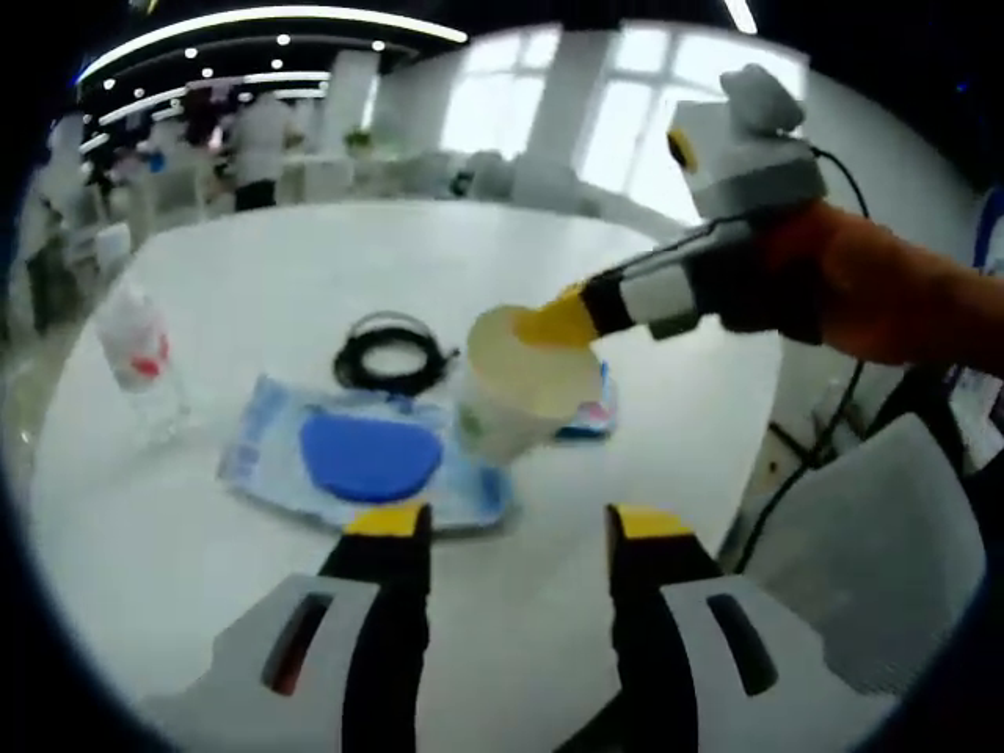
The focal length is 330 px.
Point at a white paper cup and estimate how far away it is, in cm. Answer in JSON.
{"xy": [524, 391], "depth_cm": 14.9}
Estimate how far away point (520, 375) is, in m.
0.154
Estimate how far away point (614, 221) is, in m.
2.420
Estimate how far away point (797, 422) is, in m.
1.633
